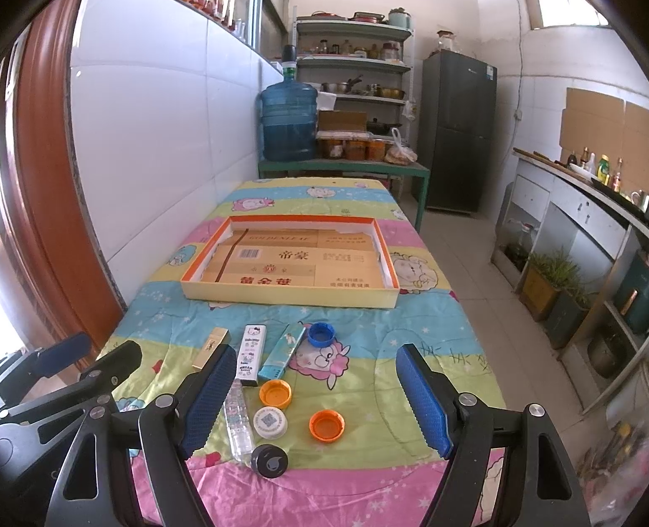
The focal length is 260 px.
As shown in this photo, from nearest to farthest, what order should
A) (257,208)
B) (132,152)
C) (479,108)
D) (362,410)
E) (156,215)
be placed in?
1. (362,410)
2. (132,152)
3. (156,215)
4. (257,208)
5. (479,108)

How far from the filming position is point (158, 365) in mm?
236

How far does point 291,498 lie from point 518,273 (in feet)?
5.065

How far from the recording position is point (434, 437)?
2.54 inches

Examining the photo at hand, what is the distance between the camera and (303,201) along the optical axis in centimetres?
67.2

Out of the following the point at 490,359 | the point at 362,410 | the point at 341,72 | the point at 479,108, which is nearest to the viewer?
the point at 362,410

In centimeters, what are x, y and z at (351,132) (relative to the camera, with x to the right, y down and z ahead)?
(13.0, -63.6, 113.2)

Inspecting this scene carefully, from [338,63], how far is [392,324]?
229.0 centimetres

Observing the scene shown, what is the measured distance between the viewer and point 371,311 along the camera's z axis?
32.8cm

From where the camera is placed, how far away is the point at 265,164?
111.5cm

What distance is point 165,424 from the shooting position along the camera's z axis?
5.5 centimetres

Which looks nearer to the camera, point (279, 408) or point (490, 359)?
point (279, 408)

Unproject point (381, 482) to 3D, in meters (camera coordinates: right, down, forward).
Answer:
(0.049, 0.179, 0.152)

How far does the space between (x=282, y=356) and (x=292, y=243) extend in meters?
0.249

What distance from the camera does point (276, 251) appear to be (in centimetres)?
43.3

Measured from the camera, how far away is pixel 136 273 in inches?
13.74

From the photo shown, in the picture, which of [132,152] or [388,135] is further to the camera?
[388,135]

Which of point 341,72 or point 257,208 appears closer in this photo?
point 257,208

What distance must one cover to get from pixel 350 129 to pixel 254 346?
3.918 feet

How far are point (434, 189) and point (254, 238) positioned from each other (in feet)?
6.457

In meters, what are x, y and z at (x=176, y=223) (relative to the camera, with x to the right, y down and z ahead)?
(-0.311, -0.088, 0.475)

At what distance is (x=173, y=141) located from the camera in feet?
1.388

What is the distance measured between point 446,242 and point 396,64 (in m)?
1.530
